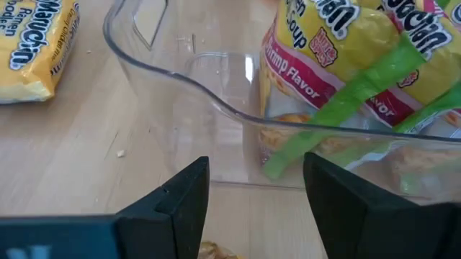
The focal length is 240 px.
> I want to point straight at the crinkly yellow Maruchan ramen packet at (39, 21). In my camera view, up or down?
up
> The crinkly yellow Maruchan ramen packet at (39, 21) left of the gripper? Answer yes or no.
yes
